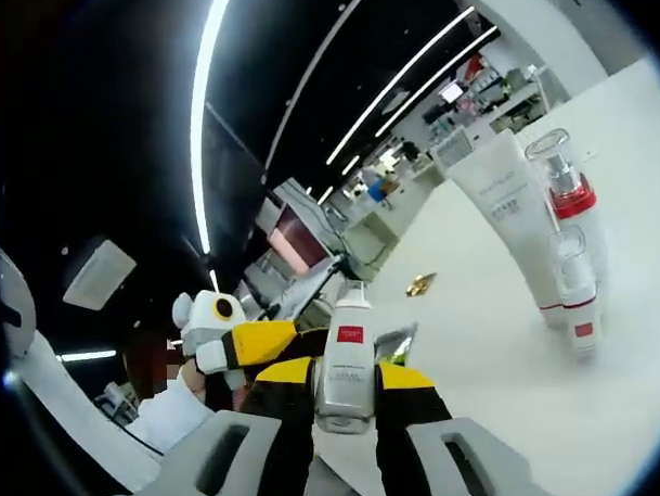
The camera is separated from the spot at pixel [402, 127] by 14.9 feet.
The distance from the camera to the spot at pixel [370, 294] comes out to 2.2 feet.
The silver pump bottle at [347, 360] appears at a camera distance of 0.3 feet.
